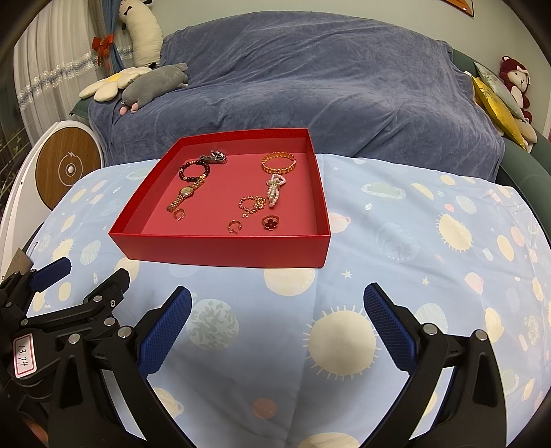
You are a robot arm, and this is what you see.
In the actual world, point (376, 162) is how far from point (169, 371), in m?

approximately 0.410 m

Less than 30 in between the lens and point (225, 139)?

yep

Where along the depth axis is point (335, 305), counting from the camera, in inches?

approximately 7.1 in

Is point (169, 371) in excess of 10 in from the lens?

nope

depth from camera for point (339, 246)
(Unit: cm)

approximately 22.3 cm

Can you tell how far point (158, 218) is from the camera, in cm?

approximately 26.8 cm

